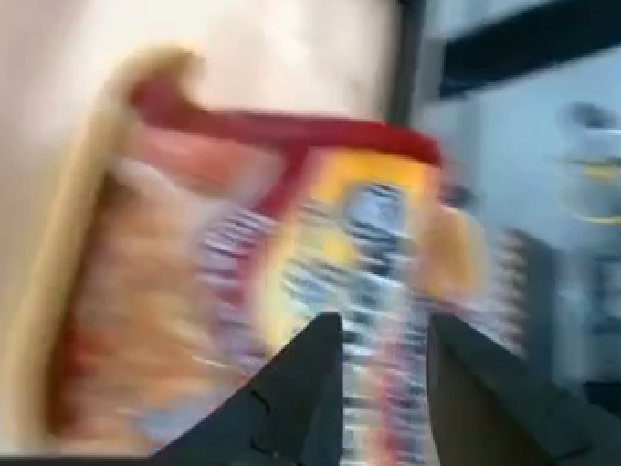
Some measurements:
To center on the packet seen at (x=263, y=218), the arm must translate left.
